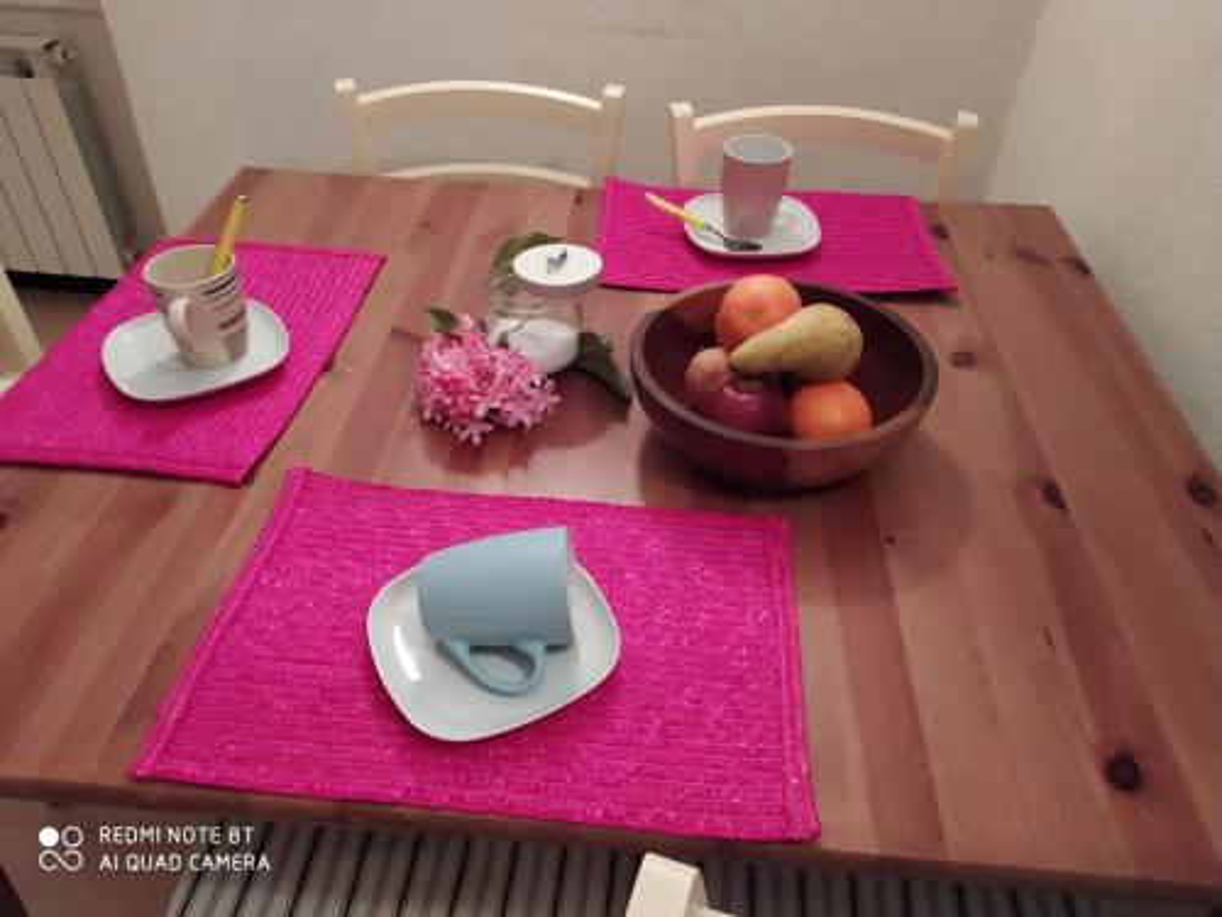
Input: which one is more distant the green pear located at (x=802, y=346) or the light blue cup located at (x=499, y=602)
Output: the green pear
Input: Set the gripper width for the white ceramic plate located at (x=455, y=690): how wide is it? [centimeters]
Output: approximately 16.7 centimeters
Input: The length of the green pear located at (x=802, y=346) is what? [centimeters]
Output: approximately 10.5 centimeters
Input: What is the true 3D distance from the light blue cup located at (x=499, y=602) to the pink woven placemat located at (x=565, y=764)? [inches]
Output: approximately 4.6 inches
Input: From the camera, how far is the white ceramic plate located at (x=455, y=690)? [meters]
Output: approximately 0.857 meters
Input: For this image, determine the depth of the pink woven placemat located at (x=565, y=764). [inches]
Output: approximately 32.4 inches
